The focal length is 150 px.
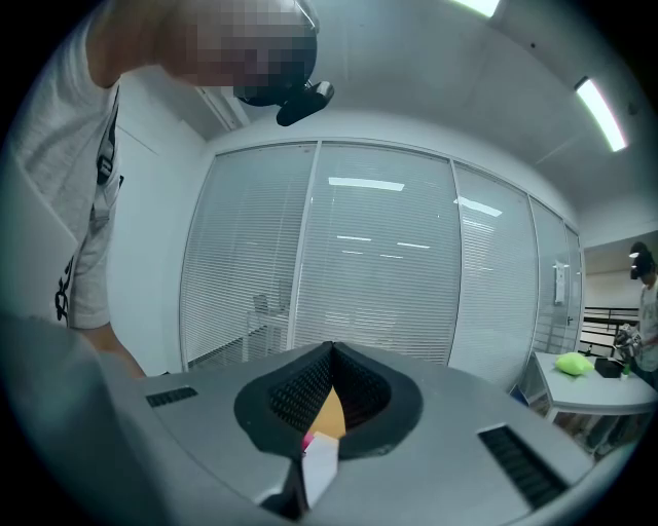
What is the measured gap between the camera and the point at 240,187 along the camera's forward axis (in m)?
1.107

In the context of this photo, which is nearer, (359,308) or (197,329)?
(359,308)

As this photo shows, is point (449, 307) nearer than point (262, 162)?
Yes

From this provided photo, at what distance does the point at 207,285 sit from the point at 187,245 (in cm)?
46.9

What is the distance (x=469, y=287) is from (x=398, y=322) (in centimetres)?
52.7

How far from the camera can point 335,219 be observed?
3.176 feet

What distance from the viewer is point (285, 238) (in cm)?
99.5

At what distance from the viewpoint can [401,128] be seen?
0.998 meters

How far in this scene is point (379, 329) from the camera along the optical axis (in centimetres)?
84.2

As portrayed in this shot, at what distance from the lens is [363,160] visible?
1003 millimetres

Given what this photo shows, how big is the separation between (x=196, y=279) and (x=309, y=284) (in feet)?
3.235

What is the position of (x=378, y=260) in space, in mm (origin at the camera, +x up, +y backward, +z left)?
(1, -899, -289)

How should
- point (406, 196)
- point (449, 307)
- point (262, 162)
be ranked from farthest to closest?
point (262, 162) → point (406, 196) → point (449, 307)

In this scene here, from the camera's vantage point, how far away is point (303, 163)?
1.060 meters

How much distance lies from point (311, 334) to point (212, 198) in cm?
139.2

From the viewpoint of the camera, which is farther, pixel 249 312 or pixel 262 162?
pixel 262 162

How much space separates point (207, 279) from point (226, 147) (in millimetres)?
1341

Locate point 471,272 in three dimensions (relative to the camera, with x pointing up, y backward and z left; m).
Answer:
(-0.079, -0.799, -0.913)

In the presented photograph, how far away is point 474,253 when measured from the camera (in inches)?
31.93

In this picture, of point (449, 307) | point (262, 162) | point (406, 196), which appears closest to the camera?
point (449, 307)

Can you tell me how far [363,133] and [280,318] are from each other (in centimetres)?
152.1

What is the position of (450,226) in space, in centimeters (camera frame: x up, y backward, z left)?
(22.5, -86.1, -79.4)

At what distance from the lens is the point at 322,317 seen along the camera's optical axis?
2.949 ft
